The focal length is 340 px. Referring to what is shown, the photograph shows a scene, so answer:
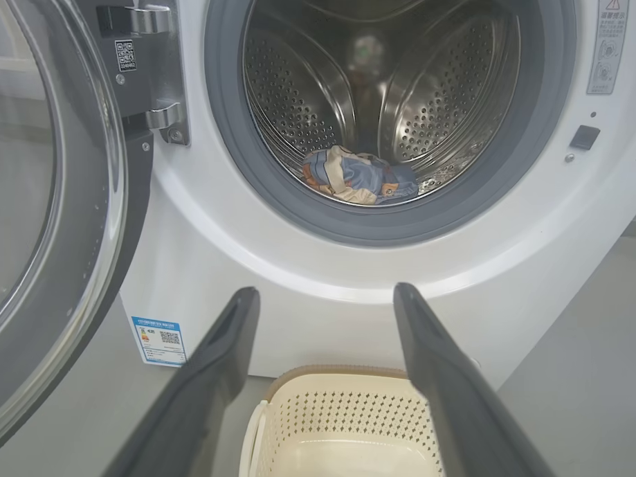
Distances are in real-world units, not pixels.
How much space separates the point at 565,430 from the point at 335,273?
0.470m

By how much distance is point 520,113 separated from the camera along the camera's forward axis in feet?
0.980

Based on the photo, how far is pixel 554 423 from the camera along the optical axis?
51.6cm

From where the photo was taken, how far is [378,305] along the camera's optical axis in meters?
0.410

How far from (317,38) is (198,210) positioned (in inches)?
14.26

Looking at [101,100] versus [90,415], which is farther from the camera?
[90,415]

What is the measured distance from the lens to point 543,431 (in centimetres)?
50.5

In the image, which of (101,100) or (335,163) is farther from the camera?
(335,163)

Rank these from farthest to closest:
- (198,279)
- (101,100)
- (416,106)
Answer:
1. (416,106)
2. (198,279)
3. (101,100)

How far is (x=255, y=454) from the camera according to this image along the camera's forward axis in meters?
0.343

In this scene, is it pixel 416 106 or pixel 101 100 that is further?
pixel 416 106

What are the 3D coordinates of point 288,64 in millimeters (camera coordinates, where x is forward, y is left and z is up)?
(549, 46, 286)

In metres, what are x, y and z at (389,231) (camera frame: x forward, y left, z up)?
(0.370, -0.080, 0.007)

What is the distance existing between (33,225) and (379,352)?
0.397 m

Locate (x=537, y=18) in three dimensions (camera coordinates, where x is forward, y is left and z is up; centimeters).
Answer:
(24.7, -17.3, 17.4)

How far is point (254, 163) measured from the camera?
334mm

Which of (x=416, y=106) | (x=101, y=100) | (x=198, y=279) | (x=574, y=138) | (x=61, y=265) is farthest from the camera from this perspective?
(x=416, y=106)

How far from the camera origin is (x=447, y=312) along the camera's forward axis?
0.409 metres

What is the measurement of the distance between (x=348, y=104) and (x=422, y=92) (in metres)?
0.132

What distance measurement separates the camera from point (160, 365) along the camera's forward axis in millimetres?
514

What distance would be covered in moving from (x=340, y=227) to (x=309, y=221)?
1.38 inches

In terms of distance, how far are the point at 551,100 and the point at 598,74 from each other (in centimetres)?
4.1

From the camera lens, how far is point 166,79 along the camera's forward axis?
0.274m
